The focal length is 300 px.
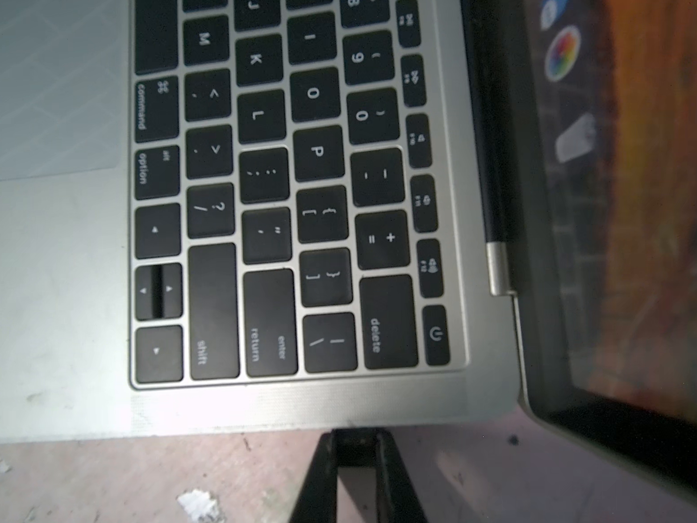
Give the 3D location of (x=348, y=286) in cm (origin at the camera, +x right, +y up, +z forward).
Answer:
(0.0, -0.7, 9.2)

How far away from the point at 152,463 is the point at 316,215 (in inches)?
3.86

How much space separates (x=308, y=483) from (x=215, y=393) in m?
0.04

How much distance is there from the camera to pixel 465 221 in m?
0.09

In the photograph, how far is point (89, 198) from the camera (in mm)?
103

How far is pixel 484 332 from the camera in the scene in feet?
0.29

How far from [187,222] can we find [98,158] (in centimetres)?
4.0

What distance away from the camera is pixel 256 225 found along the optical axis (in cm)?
9.6

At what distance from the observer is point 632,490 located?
0.09 metres

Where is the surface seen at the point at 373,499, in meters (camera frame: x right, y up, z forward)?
(0.008, -0.073, 0.096)

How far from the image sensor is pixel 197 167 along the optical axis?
0.10 metres

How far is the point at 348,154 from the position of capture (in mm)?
96

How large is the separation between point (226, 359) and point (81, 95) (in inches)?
3.91

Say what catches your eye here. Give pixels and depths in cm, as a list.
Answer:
- receiver (354, 445): 9.3 cm

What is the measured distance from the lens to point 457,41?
9.7 centimetres
